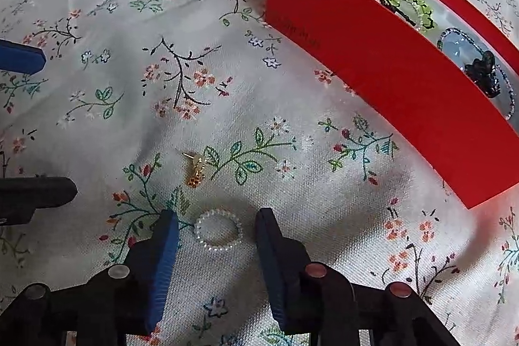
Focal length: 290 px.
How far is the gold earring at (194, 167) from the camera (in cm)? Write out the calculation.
Actual span ~ 1.5 cm
Opposite edges: (193, 155), (196, 187)
Span in pixels = sqrt((196 - 193)**2 + (187 - 155)**2) = 32 px
Depth = focal length * actual span / span in pixels = 290 * 1.5 / 32 = 13.6 cm
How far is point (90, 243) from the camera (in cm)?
11.1
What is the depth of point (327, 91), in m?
0.144
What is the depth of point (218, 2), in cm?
18.0
